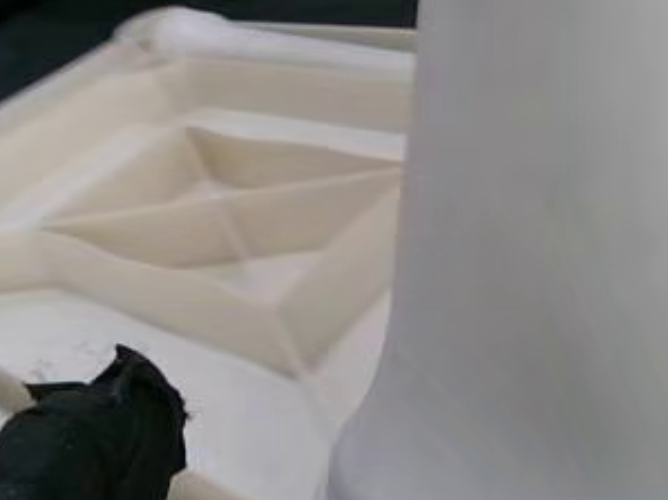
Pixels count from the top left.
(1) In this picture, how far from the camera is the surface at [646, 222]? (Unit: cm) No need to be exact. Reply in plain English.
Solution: About 7 centimeters from the camera.
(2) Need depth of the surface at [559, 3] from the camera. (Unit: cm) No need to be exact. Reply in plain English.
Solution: The depth is 7 centimeters.
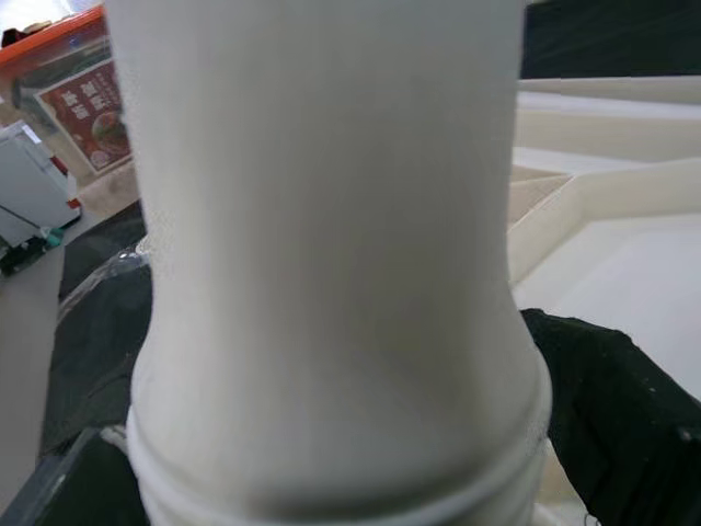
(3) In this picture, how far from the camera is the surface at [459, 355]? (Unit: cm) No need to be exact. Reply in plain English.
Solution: About 6 centimeters from the camera.
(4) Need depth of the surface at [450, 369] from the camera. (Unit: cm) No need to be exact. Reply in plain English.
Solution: The depth is 6 centimeters.
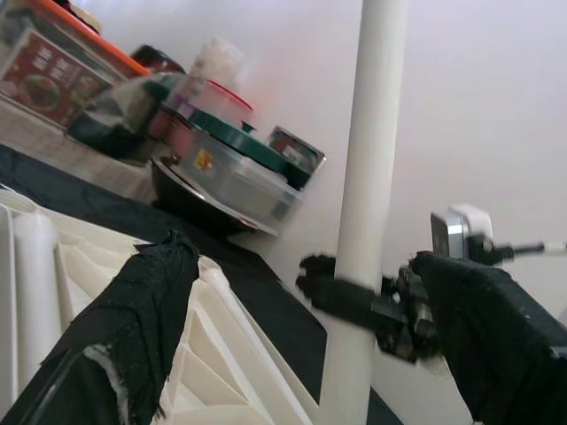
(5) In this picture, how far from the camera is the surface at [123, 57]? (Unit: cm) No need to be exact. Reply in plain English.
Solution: About 102 centimeters from the camera.
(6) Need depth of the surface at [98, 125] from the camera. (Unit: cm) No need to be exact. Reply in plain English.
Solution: The depth is 103 centimeters.
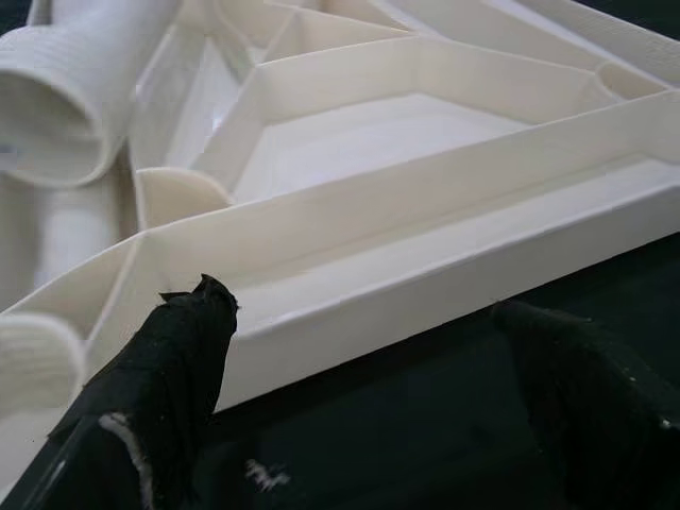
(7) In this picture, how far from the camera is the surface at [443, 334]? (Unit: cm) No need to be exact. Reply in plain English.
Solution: About 15 centimeters from the camera.
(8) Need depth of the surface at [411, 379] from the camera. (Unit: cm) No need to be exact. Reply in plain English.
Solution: The depth is 15 centimeters.
